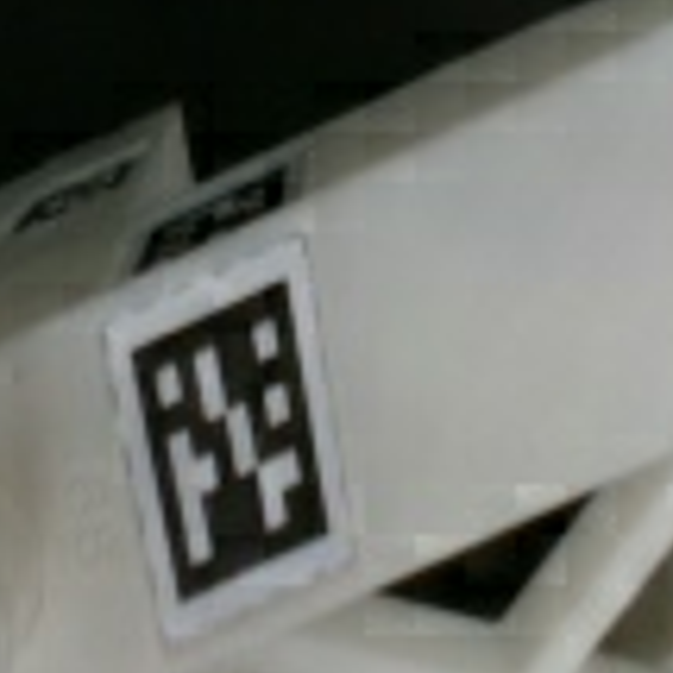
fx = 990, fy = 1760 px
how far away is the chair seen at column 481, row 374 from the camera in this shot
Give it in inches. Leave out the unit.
4.8
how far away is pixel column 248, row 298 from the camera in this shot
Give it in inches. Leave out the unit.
4.7
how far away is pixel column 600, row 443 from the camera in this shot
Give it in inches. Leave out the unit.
4.8
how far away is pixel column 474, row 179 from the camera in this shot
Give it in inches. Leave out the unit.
4.7
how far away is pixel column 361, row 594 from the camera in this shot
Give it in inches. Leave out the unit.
5.0
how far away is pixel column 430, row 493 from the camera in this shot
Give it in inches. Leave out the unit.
4.9
